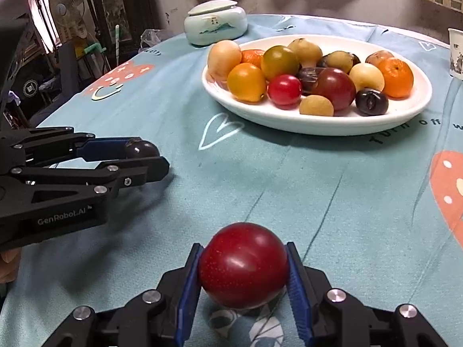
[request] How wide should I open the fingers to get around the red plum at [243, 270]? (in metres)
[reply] Approximately 0.039 meters
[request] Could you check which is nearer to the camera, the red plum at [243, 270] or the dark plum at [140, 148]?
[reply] The red plum
